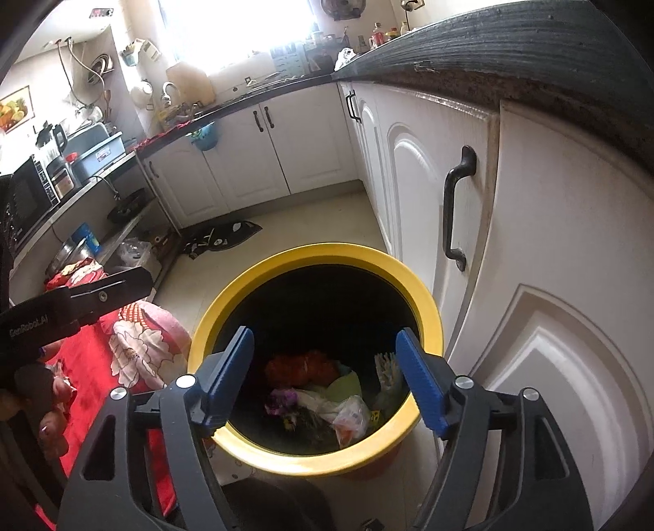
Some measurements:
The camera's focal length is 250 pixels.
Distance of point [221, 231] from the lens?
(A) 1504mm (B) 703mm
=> A
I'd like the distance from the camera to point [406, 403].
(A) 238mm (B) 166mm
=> B
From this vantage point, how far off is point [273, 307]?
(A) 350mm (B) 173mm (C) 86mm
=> A
